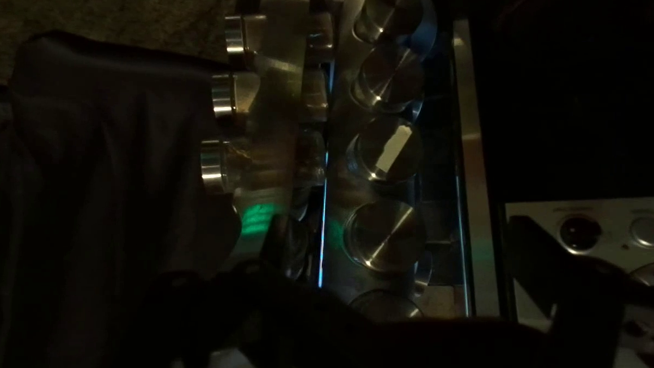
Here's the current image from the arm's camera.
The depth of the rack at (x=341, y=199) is 27.6 centimetres.
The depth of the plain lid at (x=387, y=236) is 23.9 centimetres.
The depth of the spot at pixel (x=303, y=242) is 27.6 centimetres.
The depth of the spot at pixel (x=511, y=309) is 21.6 centimetres.
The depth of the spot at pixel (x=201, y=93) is 49.8 centimetres.
